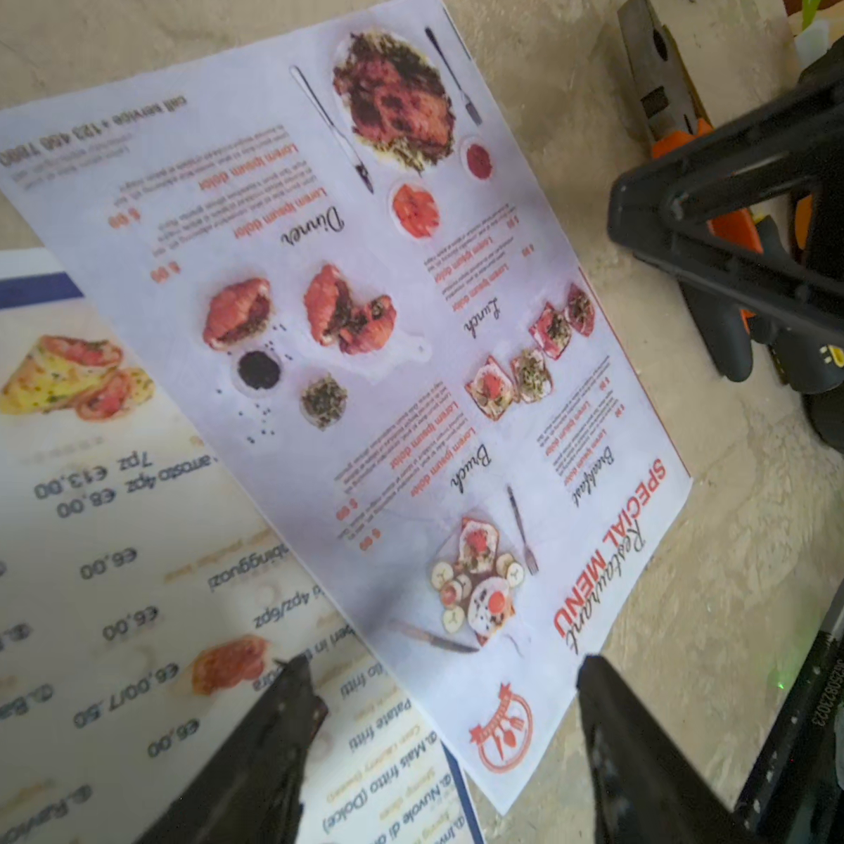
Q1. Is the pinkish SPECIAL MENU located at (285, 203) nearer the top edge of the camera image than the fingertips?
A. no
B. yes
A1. B.

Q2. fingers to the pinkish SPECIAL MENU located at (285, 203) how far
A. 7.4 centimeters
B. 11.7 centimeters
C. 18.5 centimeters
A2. B.

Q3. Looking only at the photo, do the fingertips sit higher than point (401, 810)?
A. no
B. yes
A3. B.

